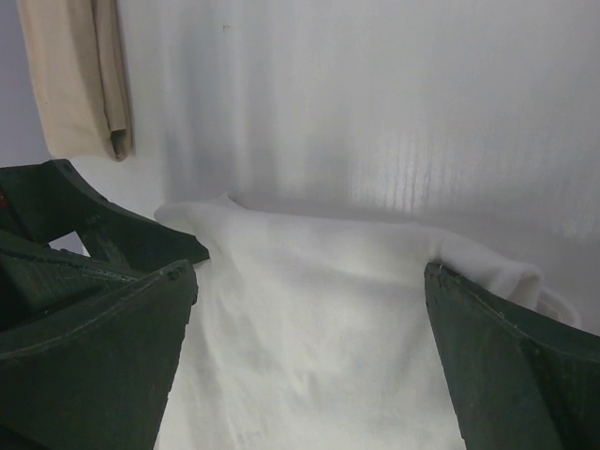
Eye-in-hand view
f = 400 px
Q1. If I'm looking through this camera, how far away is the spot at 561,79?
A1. 109 mm

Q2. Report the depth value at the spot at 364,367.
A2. 169 mm

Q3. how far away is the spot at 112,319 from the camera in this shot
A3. 97 mm

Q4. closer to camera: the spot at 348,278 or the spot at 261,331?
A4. the spot at 348,278

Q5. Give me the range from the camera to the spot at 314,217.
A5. 190 mm

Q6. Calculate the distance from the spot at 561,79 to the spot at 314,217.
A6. 113 mm

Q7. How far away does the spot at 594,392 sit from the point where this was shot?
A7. 55 mm

